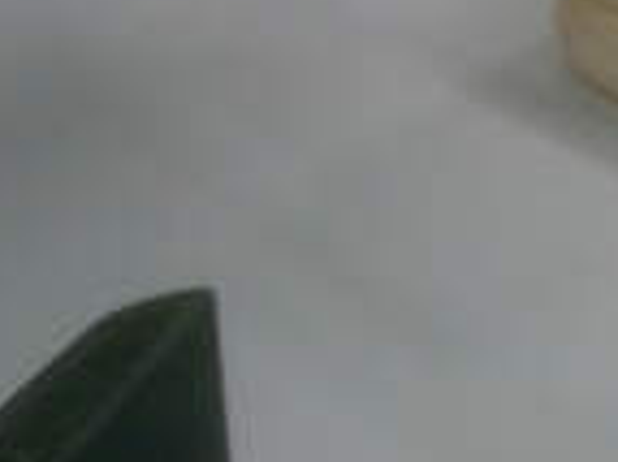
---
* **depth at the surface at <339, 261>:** 27 cm
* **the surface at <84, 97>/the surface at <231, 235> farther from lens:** the surface at <84, 97>
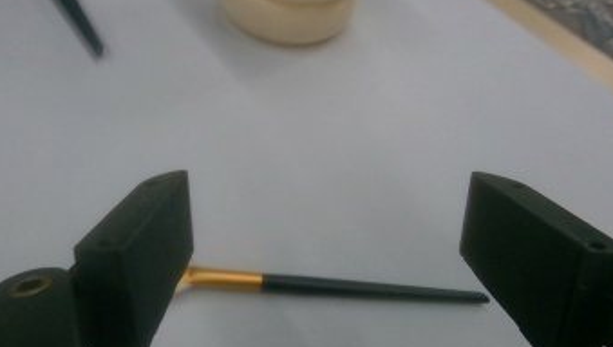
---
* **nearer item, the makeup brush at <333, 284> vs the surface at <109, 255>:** the surface at <109, 255>
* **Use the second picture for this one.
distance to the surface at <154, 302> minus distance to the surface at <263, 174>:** -13 cm
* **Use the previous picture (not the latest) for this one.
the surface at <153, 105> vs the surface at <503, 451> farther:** the surface at <153, 105>
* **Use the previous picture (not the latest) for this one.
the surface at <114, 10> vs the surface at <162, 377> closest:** the surface at <162, 377>
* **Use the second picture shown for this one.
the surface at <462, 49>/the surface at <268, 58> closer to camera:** the surface at <268, 58>
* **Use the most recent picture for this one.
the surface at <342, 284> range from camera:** 18 cm
